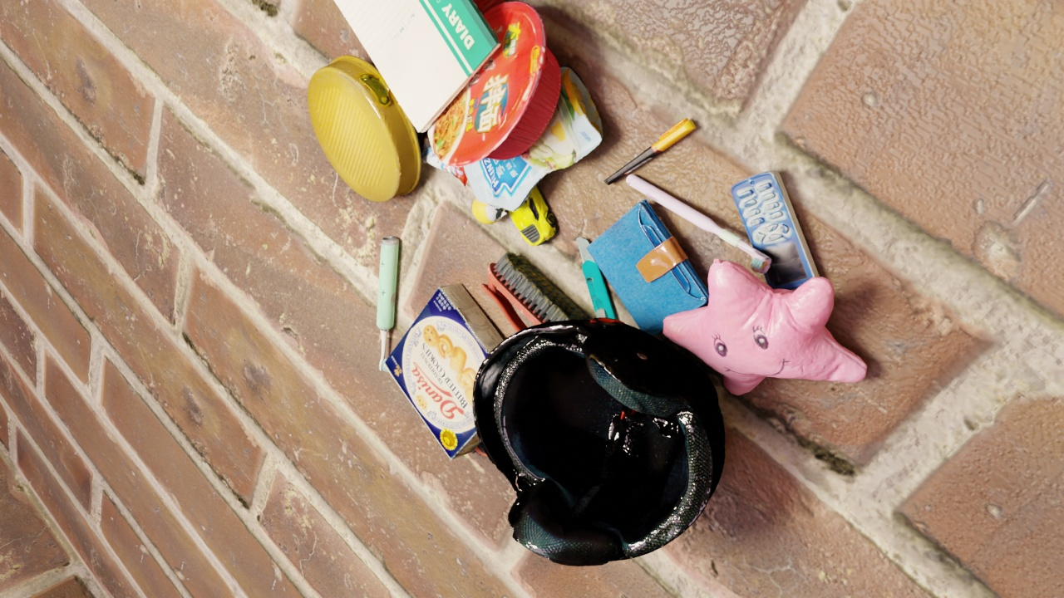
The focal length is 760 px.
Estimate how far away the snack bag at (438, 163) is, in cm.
99.4
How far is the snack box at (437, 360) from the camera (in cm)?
106.4
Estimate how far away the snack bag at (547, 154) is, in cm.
88.7
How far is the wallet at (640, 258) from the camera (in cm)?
84.8
